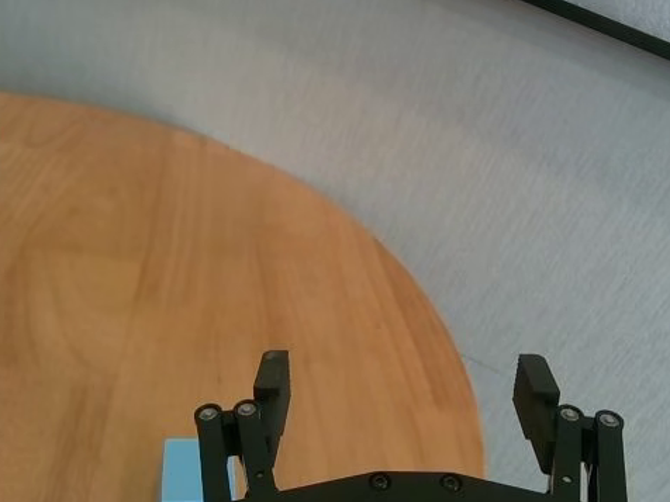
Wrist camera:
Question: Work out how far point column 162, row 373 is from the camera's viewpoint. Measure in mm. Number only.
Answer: 322

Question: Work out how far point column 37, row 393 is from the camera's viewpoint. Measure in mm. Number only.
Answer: 290

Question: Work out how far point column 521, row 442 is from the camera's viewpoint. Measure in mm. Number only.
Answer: 633

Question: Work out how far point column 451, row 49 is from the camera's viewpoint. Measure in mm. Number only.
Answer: 480

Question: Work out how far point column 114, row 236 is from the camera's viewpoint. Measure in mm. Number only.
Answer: 410

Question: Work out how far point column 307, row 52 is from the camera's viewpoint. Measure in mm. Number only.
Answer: 523

